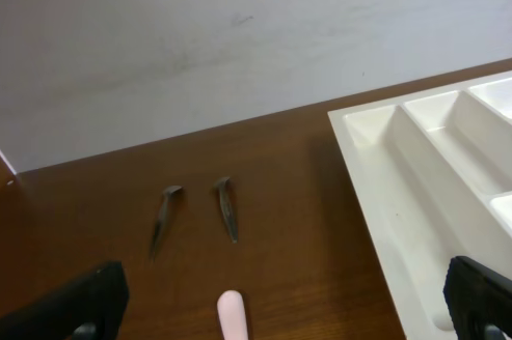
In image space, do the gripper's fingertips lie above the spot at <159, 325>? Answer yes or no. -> Yes.
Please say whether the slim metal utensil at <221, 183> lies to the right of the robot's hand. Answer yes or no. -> No.
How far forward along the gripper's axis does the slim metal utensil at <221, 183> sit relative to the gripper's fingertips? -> Around 31.8 centimeters.
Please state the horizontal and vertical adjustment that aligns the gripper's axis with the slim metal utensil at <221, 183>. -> Left by 8.9 centimeters; down by 15.8 centimeters.
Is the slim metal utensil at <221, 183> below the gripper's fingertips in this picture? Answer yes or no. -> No.
